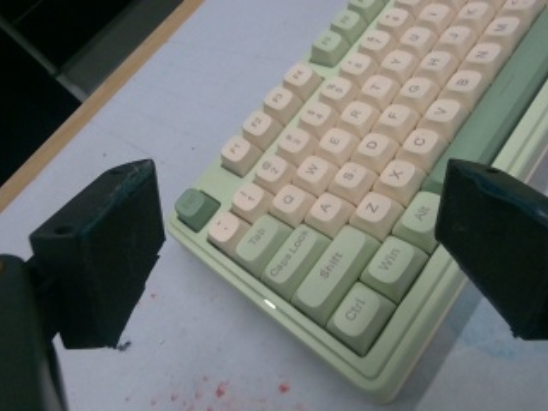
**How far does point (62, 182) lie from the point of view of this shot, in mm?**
Approx. 342 millimeters

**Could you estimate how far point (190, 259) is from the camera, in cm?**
Approx. 22.6 centimeters

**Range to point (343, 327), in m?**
Approx. 0.136 meters

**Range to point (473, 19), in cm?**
Approx. 18.7 centimeters

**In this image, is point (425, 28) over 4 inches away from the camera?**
Yes

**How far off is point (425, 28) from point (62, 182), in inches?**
Approx. 12.6 inches

